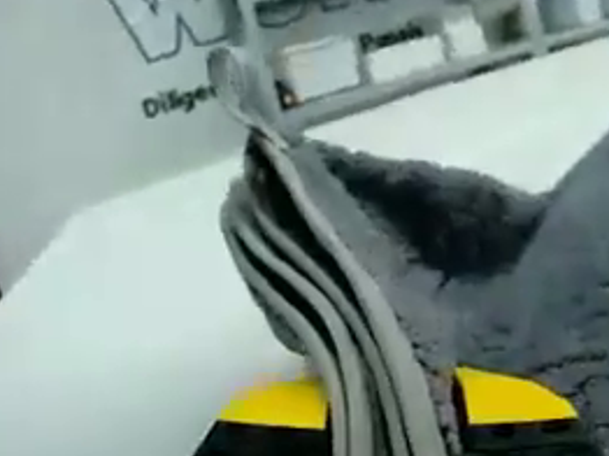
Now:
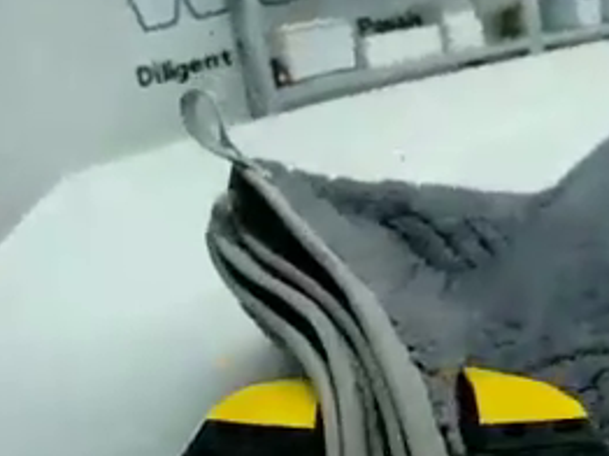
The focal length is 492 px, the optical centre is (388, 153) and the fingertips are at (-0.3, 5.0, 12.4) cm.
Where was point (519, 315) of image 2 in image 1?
[508, 319]
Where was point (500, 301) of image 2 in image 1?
[491, 304]
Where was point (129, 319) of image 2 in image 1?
[144, 352]
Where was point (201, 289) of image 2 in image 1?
[213, 316]
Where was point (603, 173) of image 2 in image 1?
[597, 174]
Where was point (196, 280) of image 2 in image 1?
[209, 306]
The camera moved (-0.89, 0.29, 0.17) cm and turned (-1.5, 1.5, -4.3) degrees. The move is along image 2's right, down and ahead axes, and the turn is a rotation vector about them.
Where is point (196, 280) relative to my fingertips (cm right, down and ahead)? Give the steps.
Same point in image 1: (209, 306)
Lens distortion: too large to triangulate
Depth by eye ≈ 30.4 cm
Right of the camera ≈ -12.9 cm
Down from the camera ≈ 8.5 cm
From the fingertips = (right, down, depth) − fingertips = (-12.9, 8.5, 30.4) − (-0.3, 5.0, 12.4) = (-12.6, 3.5, 18.0) cm
Between the fingers? no
